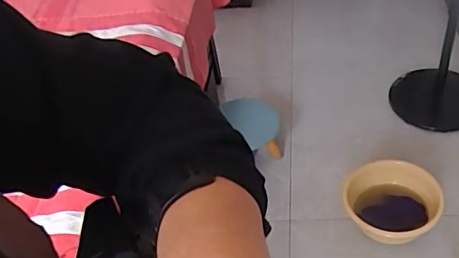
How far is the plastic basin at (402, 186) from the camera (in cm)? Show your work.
Edges: (343, 201), (444, 201)
Actual size ≈ 32.4 cm
Apparent size = 444 − 343 = 101 px
Focal length ≈ 500 px
Depth = focal length × actual size ÷ apparent size = 500 × 32.4 ÷ 101 = 160.4 cm
